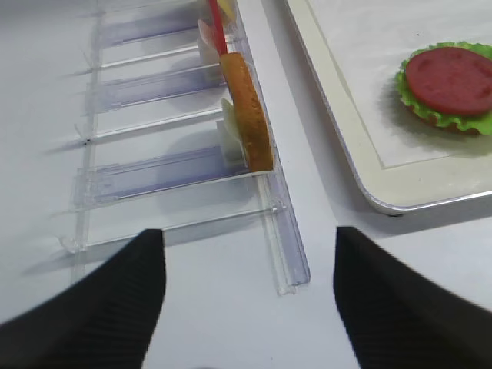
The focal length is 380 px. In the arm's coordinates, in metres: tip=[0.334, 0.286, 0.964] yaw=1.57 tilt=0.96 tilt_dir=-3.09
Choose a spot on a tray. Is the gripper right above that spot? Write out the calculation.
Tray: pixel (403, 188)
Going straight down, the gripper lands at: (265, 339)
Error right in the picture ~ 0.117 m
Error up in the picture ~ 0.110 m
Picture right, in the arm's axes = (cos(yaw), sin(yaw)) = (cos(1.57), sin(1.57)) = (0.001, 1.000)
Picture up, in the arm's axes = (-sin(yaw), cos(yaw)) = (-1.000, 0.001)
Move = error right * picture right + error up * picture up = 0.117 * (0.001, 1.000) + 0.110 * (-1.000, 0.001) = (-0.110, 0.117) m
Target = tip + move = (0.334, 0.286) + (-0.110, 0.117) = (0.224, 0.403) m
Distance to move = sqrt((-0.110)**2 + 0.117**2) = 0.161 m
Lined up (within 0.02 m)? 0.161 >= 0.02, so no
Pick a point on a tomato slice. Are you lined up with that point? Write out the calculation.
Tomato slice: pixel (450, 78)
Going straight down, the gripper lands at: (265, 339)
Error right in the picture ~ 0.170 m
Error up in the picture ~ 0.201 m
Picture right, in the arm's axes = (cos(yaw), sin(yaw)) = (cos(1.57), sin(1.57)) = (0.001, 1.000)
Picture up, in the arm's axes = (-sin(yaw), cos(yaw)) = (-1.000, 0.001)
Move = error right * picture right + error up * picture up = 0.170 * (0.001, 1.000) + 0.201 * (-1.000, 0.001) = (-0.201, 0.170) m
Target = tip + move = (0.334, 0.286) + (-0.201, 0.170) = (0.133, 0.456) m
Distance to move = sqrt((-0.201)**2 + 0.170**2) = 0.263 m
Lined up (within 0.02 m)? 0.263 >= 0.02, so no
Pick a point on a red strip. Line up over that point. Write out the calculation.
Red strip: pixel (221, 45)
Going straight down, the gripper lands at: (265, 339)
Error right in the picture ~ -0.031 m
Error up in the picture ~ 0.242 m
Picture right, in the arm's axes = (cos(yaw), sin(yaw)) = (cos(1.57), sin(1.57)) = (0.001, 1.000)
Picture up, in the arm's axes = (-sin(yaw), cos(yaw)) = (-1.000, 0.001)
Move = error right * picture right + error up * picture up = -0.031 * (0.001, 1.000) + 0.242 * (-1.000, 0.001) = (-0.242, -0.031) m
Target = tip + move = (0.334, 0.286) + (-0.242, -0.031) = (0.092, 0.255) m
Distance to move = sqrt((-0.242)**2 + (-0.031)**2) = 0.244 m
Already lined up (within 0.02 m)? 0.244 >= 0.02, so no
